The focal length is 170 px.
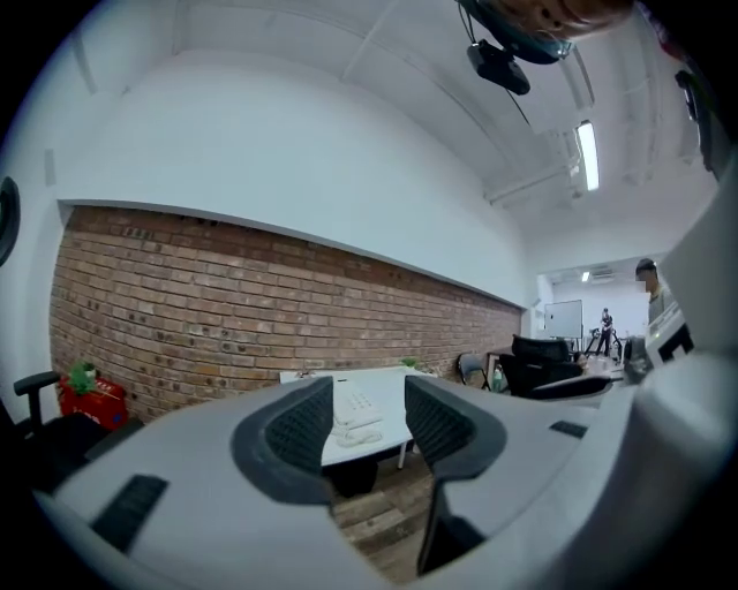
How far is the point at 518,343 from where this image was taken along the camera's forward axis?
2.652ft

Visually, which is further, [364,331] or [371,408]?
[364,331]

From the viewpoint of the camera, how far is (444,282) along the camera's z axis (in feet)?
4.750

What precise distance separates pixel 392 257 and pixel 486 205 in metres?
1.926

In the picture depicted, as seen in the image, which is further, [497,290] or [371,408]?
[497,290]

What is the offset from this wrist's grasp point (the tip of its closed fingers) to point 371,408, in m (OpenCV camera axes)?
(0.000, 0.304, 0.372)

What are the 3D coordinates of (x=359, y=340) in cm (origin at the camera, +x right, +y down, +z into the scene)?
(-6.0, 27.5, 99.5)

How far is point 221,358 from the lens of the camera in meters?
0.637

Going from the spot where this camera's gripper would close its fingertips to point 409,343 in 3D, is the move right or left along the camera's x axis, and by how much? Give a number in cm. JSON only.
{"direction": "right", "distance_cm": 27.8}

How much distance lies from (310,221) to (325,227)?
0.078 metres

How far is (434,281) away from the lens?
4.513 ft

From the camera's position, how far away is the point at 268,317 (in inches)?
30.27

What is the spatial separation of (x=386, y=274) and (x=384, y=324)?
0.325m

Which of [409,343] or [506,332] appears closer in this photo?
[409,343]

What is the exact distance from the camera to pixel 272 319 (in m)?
0.779

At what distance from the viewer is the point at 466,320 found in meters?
1.585

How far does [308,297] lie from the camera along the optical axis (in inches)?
34.61

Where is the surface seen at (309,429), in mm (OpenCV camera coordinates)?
(-36, 81, 85)

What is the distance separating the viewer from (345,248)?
917mm

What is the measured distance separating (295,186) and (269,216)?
0.214 meters

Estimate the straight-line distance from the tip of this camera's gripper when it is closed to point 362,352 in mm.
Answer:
937

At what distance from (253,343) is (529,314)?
4023 millimetres

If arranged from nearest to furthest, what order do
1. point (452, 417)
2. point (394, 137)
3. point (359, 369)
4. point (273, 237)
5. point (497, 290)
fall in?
point (452, 417) → point (273, 237) → point (359, 369) → point (394, 137) → point (497, 290)

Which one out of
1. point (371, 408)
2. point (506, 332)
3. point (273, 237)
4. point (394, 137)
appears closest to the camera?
point (371, 408)

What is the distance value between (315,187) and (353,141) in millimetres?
525

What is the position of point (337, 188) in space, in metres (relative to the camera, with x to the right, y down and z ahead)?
(-0.175, -0.577, 0.859)

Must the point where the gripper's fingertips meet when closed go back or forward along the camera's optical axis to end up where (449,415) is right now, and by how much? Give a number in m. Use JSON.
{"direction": "back", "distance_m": 0.043}
